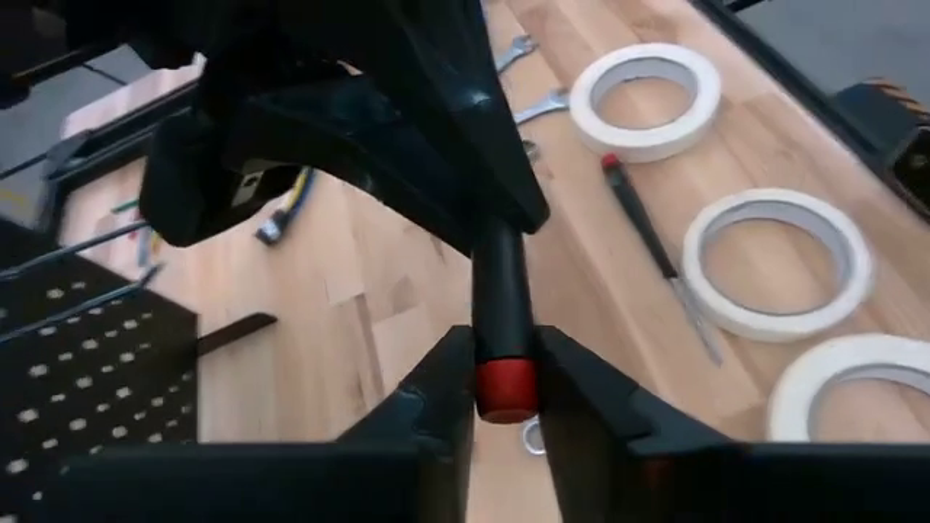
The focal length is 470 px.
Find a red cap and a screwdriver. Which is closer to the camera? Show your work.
Red cap: pixel (504, 376), depth: about 9.4 cm
Screwdriver: pixel (615, 173), depth: about 35.3 cm
Depths: 9.4 < 35.3
Answer: red cap
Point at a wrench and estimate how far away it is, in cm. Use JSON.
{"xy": [520, 45], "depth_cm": 46.9}
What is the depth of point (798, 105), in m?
0.35
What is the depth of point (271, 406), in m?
0.36
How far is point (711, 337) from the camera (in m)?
0.29
